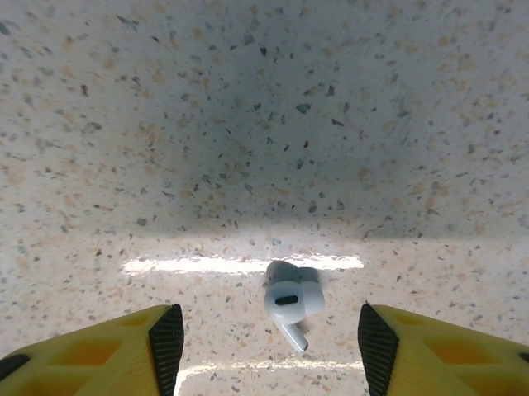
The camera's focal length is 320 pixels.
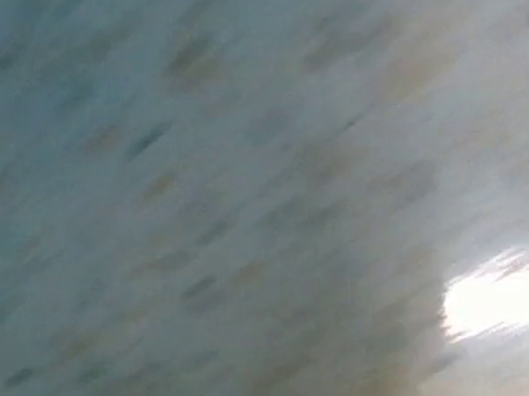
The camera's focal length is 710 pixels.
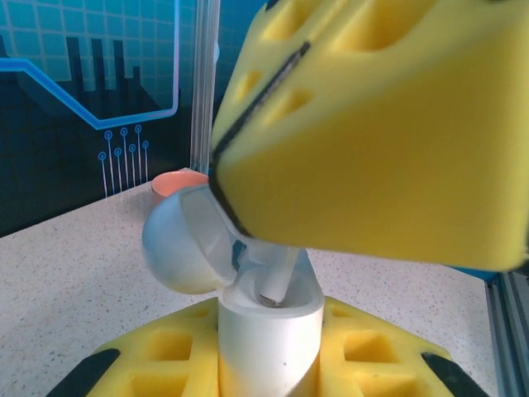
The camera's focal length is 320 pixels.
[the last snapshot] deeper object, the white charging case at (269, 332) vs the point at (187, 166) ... The point at (187, 166).
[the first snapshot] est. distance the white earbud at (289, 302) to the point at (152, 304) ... 5.7 cm.
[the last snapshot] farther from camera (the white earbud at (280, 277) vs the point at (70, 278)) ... The point at (70, 278).
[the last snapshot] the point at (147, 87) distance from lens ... 67.0 cm.
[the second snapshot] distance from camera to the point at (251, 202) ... 7.4 cm.
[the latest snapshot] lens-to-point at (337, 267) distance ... 55.0 cm.
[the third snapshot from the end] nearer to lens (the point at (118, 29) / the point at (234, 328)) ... The point at (118, 29).
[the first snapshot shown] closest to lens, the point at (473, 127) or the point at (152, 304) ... The point at (473, 127).
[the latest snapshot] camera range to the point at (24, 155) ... 50.3 cm.
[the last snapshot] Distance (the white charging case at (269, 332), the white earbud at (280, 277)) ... 1.1 cm.
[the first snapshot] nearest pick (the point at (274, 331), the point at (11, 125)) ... The point at (11, 125).
